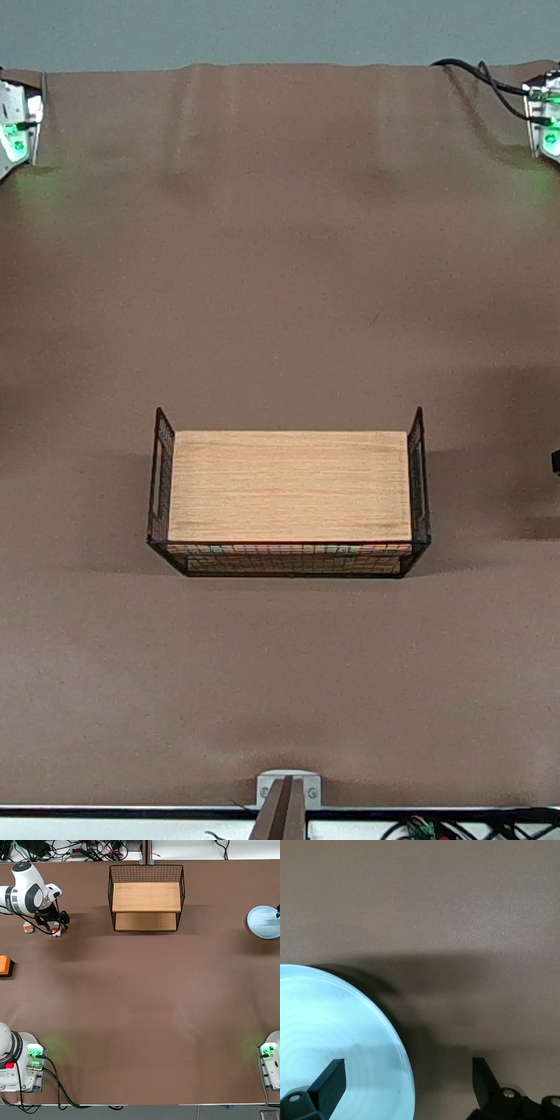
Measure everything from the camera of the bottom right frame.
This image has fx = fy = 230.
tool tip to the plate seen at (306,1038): 9 centimetres
